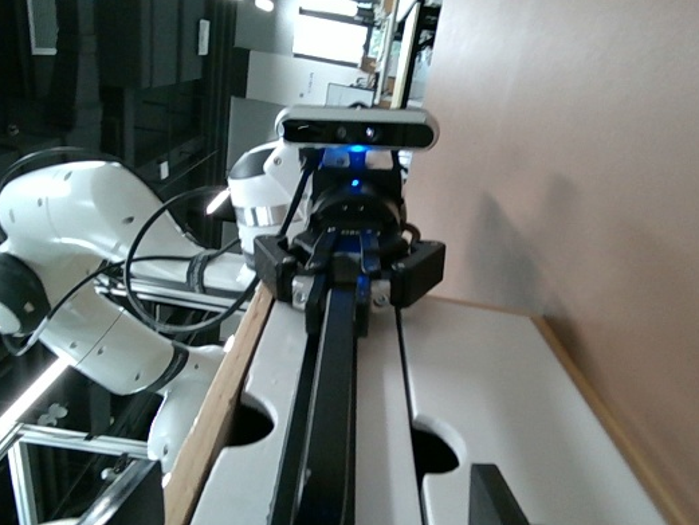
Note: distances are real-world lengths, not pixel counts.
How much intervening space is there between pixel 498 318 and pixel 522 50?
0.33m

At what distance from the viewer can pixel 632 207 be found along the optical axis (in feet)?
0.96

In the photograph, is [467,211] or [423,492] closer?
[423,492]

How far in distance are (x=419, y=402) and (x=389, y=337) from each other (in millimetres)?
69

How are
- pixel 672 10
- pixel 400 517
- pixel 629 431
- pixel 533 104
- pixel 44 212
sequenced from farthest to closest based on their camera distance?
pixel 44 212 > pixel 533 104 > pixel 672 10 > pixel 629 431 > pixel 400 517

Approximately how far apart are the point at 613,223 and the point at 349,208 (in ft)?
0.55

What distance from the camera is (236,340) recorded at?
0.909 feet

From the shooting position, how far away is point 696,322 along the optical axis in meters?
0.23

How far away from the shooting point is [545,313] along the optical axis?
387 mm

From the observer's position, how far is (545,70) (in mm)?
477

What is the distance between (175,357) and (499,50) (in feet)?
2.16

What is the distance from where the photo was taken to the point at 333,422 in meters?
0.17

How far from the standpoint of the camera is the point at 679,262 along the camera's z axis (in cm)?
24.6

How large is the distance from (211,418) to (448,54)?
0.98 metres

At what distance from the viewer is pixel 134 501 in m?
0.13

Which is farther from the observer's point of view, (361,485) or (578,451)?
(578,451)

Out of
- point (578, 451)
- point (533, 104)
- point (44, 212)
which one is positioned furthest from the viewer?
point (44, 212)

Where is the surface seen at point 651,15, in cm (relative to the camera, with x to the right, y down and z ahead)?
(17.9, -14.6, 30.9)

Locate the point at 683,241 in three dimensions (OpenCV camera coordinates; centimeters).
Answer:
(16.0, -1.0, 24.5)

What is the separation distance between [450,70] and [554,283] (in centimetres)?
71.4

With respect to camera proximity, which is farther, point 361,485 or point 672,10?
point 672,10

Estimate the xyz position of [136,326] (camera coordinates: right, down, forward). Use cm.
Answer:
(-33.2, 10.1, 80.4)

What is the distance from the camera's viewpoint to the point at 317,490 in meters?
0.15
